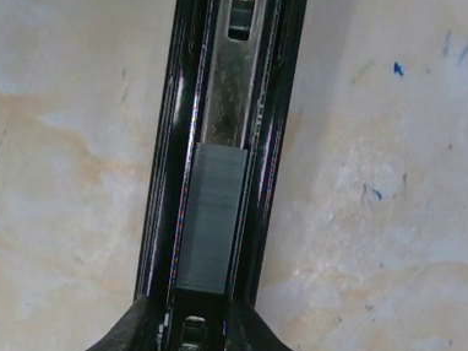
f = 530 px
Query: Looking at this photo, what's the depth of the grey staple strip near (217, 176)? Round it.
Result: 13 cm
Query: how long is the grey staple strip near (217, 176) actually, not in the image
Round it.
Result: 4 cm
